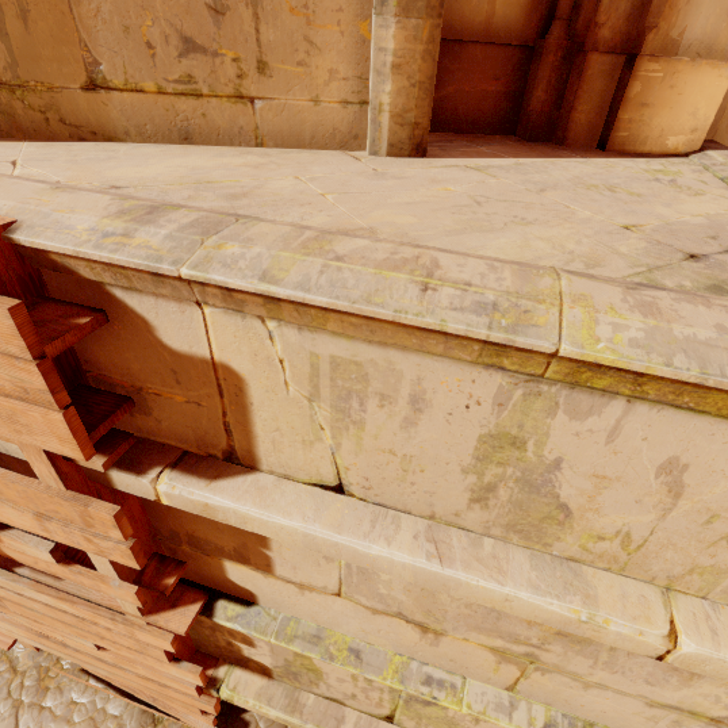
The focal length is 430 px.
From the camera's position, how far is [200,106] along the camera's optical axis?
2360mm

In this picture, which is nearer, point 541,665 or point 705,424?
point 705,424

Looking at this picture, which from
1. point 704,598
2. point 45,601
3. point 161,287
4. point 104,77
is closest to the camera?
point 161,287

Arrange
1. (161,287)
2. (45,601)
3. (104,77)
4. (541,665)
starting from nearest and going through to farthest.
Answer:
(161,287), (541,665), (104,77), (45,601)

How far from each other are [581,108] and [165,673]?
4.80m

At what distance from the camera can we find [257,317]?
1289 millimetres

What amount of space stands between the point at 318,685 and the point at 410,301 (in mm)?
2863

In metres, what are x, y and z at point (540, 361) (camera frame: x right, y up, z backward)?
(0.43, 0.00, -1.04)

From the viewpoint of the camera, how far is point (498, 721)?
2.15 meters

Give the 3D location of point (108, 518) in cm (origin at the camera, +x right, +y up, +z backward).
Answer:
(-97, -59, -171)

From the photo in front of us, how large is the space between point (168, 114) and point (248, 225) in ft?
4.94

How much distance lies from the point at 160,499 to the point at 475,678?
184 centimetres

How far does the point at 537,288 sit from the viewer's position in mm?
1114

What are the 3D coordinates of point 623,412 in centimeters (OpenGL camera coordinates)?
(67, -12, -109)

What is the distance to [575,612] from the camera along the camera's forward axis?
4.50 feet

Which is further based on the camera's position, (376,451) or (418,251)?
(376,451)

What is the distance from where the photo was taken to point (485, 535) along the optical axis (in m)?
1.55

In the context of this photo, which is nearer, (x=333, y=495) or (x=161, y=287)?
(x=161, y=287)

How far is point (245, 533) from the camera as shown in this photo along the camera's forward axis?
6.85ft

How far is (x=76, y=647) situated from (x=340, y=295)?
145 inches

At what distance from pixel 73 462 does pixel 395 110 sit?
7.45 feet

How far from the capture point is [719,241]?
1637 millimetres

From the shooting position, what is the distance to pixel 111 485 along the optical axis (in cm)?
182
